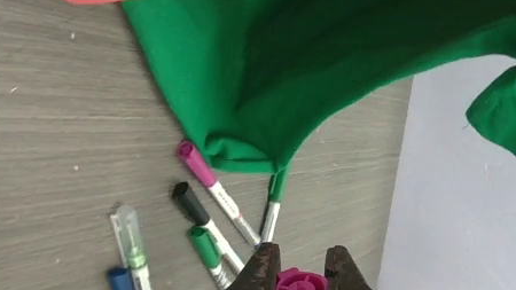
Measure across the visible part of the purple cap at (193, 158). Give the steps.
Physical size ≈ 3.9 cm
Edge pixels: (180, 143), (214, 182)
Apparent size = √((214 − 180)² + (182 − 143)²) = 52 px
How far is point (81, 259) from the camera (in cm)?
28.9
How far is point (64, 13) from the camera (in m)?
0.248
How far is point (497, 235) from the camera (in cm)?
75.1
